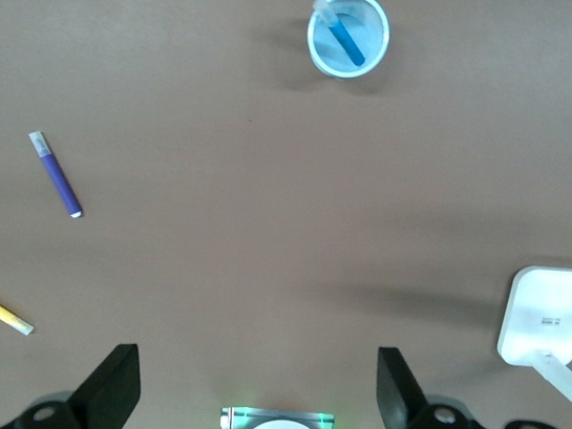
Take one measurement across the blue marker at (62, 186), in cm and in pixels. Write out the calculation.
True span ≈ 13.3 cm
Edge pixels: (34, 132), (78, 216)
Span in the image = √((78 − 34)² + (216 − 132)²) = 95 px
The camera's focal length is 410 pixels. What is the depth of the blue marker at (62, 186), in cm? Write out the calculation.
Depth = focal length × true span / span in the image = 410 × 13.3 / 95 = 57.4 cm
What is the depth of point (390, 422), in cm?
12.9
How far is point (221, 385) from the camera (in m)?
0.68
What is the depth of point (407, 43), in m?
0.54
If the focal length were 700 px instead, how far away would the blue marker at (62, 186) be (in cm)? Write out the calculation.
Depth = focal length × true span / span in the image = 700 × 13.3 / 95 = 98.0 cm
